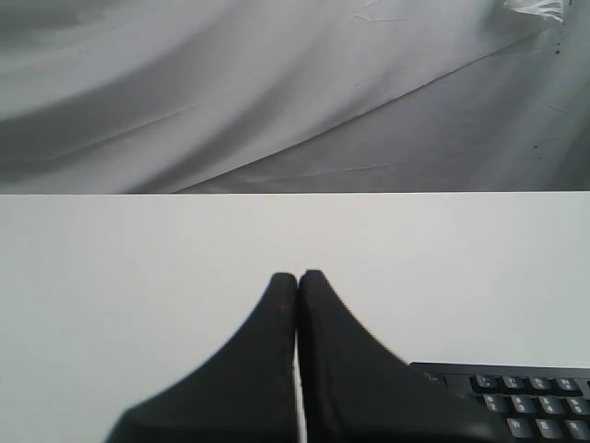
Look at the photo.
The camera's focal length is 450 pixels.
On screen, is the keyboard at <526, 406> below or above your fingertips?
Below
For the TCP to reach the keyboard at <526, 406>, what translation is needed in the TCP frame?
Right: 15.0cm, down: 15.7cm, forward: 13.1cm
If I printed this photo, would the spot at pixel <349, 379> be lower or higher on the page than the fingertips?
Lower
